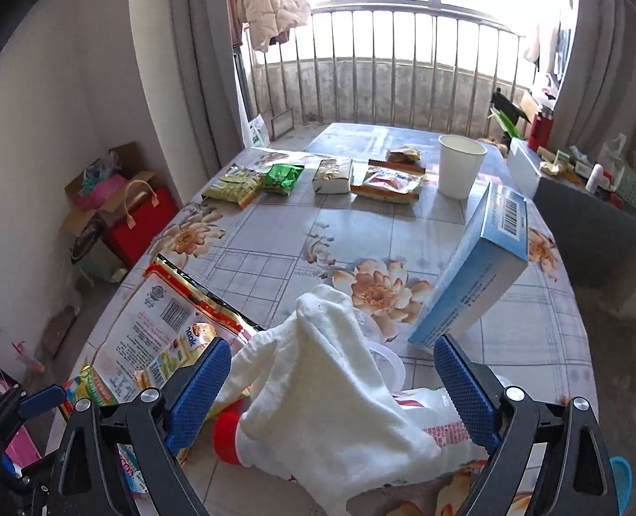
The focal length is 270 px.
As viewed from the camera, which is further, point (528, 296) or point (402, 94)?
point (402, 94)

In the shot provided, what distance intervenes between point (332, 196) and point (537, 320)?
1.054 ft

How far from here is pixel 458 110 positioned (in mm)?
1556

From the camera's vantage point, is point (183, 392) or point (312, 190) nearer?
point (183, 392)

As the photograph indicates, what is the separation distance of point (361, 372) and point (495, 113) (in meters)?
1.49

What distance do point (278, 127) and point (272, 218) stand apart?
179.2 centimetres

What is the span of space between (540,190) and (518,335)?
2.177ft

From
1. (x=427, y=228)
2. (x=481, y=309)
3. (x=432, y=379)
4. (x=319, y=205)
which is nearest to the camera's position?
(x=481, y=309)

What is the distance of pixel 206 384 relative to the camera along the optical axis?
84 mm

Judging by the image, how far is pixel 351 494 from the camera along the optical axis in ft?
0.29

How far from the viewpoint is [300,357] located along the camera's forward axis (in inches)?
4.97

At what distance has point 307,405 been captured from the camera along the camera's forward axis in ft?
0.39

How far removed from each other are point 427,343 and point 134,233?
1.15 metres

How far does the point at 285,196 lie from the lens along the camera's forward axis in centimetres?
40.3

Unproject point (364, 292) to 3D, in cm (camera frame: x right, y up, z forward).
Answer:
(4.6, -3.5, 26.1)

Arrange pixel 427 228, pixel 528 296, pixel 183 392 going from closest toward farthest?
pixel 183 392, pixel 528 296, pixel 427 228

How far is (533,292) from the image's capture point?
8.88 inches

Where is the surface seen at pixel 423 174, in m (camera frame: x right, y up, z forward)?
(0.169, 0.137, 0.394)

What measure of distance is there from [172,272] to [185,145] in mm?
1057

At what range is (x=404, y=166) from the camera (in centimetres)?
40.2

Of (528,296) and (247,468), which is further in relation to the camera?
(528,296)

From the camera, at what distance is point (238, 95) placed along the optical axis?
0.95 m

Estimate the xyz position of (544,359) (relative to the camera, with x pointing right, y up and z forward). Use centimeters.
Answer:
(21.7, -9.6, 17.1)
